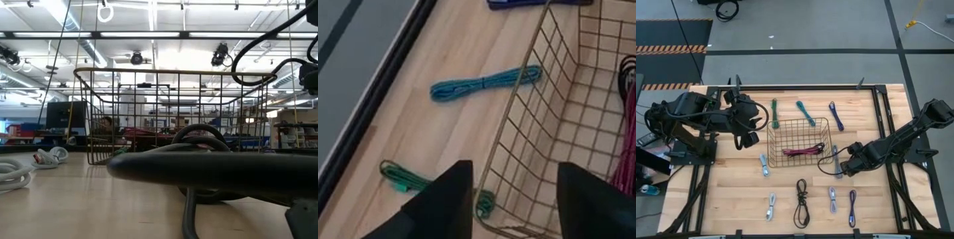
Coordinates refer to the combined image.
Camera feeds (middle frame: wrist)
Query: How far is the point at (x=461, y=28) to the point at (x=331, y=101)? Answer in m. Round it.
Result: 1.26 m
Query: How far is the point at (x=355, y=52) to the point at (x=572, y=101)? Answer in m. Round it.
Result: 1.46 m
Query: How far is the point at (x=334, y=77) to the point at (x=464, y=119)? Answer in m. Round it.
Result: 1.38 m
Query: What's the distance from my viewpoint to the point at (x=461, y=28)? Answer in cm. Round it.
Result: 63 cm
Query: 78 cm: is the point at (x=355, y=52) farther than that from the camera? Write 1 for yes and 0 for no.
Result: 1
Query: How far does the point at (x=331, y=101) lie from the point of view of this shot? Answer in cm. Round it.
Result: 173 cm
